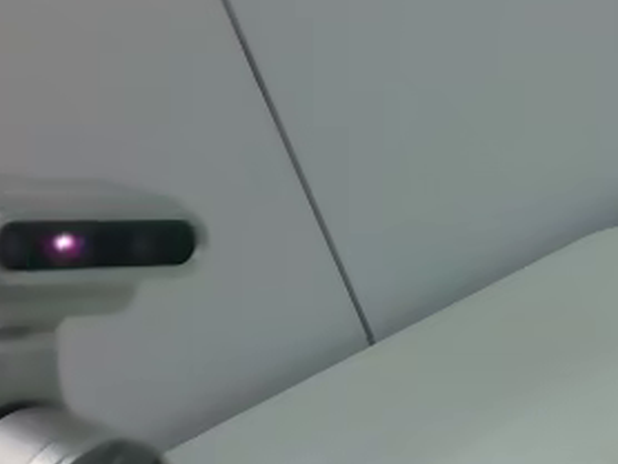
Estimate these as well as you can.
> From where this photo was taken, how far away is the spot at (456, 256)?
93.8 centimeters.
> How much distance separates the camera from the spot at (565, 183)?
95.5 centimeters.
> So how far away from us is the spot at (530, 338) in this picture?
81.1 centimeters.
